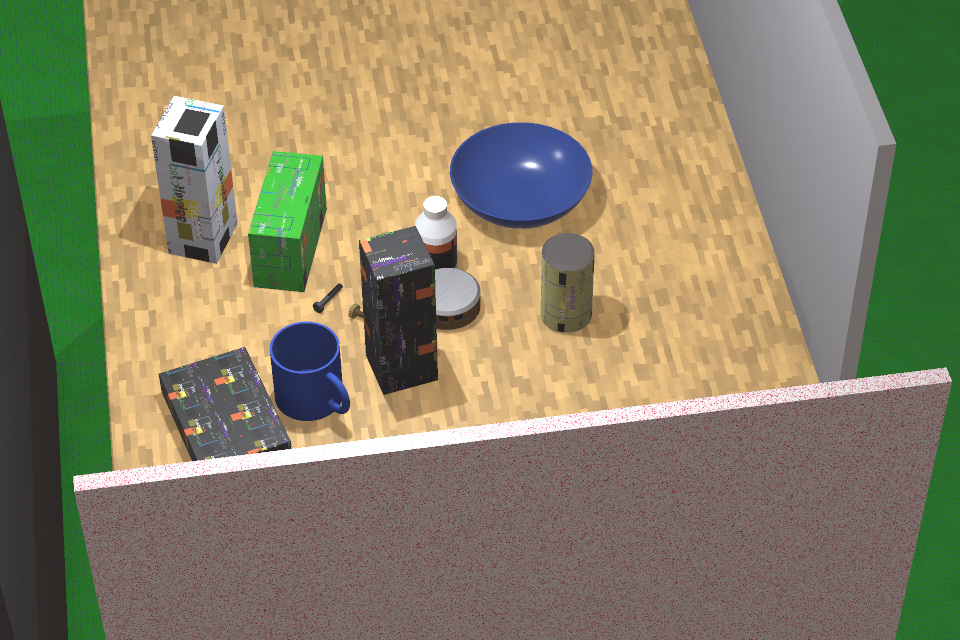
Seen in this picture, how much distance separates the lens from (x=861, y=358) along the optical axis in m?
4.001

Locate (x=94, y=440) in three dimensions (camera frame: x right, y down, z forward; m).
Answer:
(-0.655, 0.205, 3.883)

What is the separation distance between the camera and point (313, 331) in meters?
2.825

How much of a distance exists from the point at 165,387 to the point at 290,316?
8.36 inches

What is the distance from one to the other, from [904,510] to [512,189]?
802 mm

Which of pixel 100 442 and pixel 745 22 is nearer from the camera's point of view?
pixel 745 22

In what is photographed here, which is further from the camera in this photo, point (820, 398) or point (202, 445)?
point (202, 445)

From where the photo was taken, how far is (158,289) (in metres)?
2.979

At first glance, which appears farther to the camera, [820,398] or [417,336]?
[417,336]

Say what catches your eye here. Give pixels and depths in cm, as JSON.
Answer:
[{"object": "bolt", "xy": [327, 298], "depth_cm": 295.1}, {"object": "can", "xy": [456, 298], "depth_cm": 291.7}]

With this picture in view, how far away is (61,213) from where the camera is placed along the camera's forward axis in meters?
4.258

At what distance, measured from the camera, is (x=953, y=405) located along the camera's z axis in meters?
3.926

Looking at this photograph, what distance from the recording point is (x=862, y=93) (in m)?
2.541

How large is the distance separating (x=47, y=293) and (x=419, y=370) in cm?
146.1

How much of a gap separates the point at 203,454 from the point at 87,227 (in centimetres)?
157.7

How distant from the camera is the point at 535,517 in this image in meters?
2.446

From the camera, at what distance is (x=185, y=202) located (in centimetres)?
294.0

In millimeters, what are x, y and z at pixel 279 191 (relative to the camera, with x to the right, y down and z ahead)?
(-260, -166, 2959)
